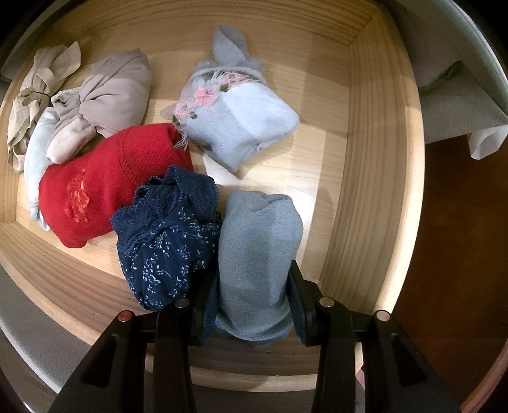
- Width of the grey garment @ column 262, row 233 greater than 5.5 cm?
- No.
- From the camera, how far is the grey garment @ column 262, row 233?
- It's about 9.5 cm away.
